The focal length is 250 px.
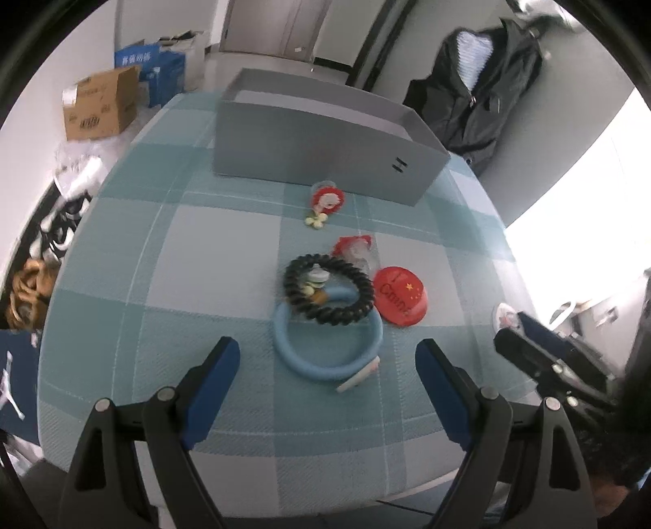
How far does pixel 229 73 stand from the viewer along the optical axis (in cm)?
116.0

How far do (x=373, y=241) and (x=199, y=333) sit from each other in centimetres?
13.1

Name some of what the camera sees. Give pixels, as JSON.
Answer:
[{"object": "blue ring", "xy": [293, 346]}]

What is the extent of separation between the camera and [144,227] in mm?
128

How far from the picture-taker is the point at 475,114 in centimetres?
32.2

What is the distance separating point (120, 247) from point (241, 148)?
0.104 meters

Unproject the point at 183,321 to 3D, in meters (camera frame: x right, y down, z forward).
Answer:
(-0.074, 0.023, 0.113)

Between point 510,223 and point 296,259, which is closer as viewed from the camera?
point 296,259

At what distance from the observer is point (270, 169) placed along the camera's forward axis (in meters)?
0.170

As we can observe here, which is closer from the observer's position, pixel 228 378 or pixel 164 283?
pixel 228 378

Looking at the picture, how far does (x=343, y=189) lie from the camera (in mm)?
195

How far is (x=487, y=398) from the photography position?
64mm

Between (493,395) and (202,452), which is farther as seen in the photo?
(202,452)

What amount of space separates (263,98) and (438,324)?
0.821ft

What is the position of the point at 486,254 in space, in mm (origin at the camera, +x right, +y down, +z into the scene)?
(168, -24, 224)

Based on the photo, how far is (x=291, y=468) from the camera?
0.307 ft

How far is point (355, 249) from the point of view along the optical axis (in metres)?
0.151

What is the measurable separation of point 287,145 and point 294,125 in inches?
0.67
